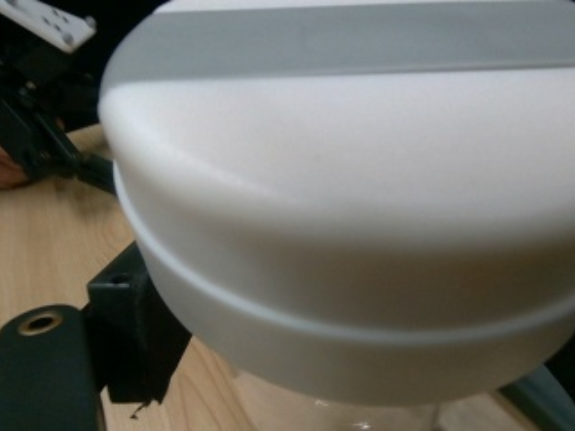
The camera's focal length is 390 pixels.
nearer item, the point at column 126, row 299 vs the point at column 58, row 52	the point at column 126, row 299
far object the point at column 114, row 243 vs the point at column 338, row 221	the point at column 114, row 243
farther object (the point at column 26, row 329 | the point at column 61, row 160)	the point at column 61, row 160
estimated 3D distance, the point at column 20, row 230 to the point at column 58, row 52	13.5 cm
